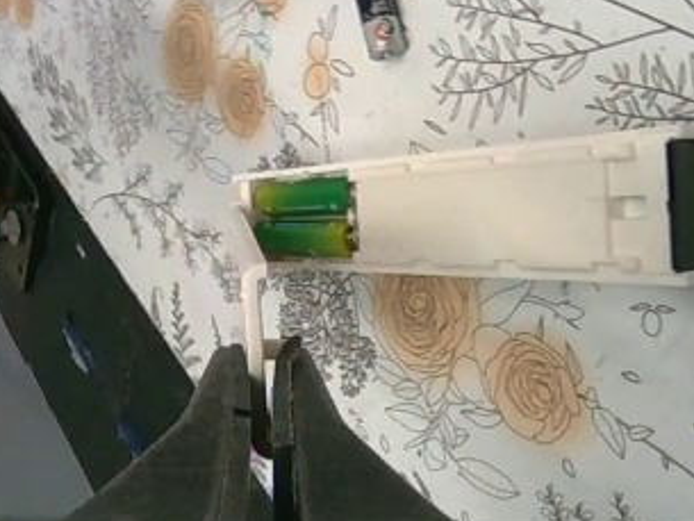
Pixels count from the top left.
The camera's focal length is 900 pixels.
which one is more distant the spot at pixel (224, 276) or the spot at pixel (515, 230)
spot at pixel (224, 276)

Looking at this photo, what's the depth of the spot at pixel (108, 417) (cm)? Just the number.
42

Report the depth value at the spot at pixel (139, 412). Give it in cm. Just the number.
40

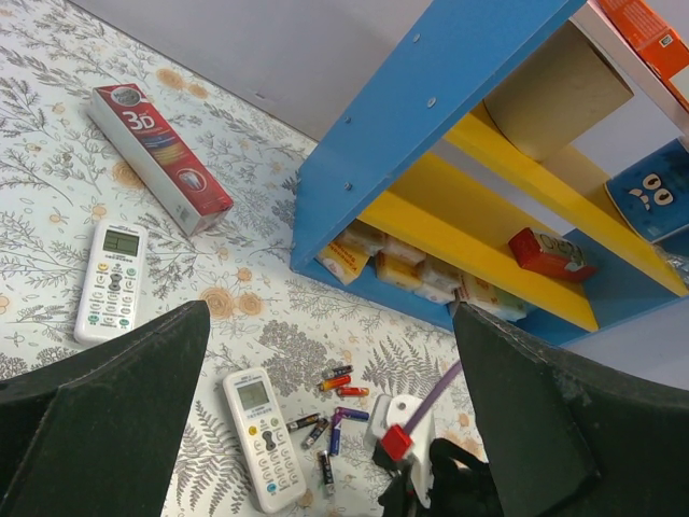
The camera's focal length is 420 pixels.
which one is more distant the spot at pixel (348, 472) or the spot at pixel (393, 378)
spot at pixel (393, 378)

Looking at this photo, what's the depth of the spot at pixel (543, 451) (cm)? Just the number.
9

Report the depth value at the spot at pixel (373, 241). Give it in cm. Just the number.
58

